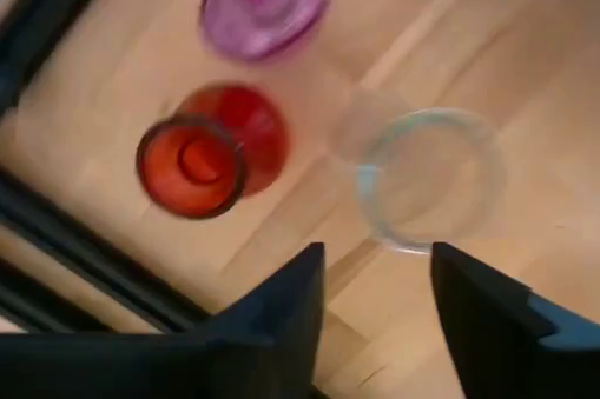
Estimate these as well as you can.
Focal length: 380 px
Q: To close the horizontal gap between the round red vase at (213, 151) and the gripper by moving only the gripper, should it be shifted left or right?
A: left B: right
A: A: left
Q: Reading the picture as a north-up map, is the round red vase at (213, 151) further south than the pink vase at (263, 10)?
A: yes B: no
A: A: yes
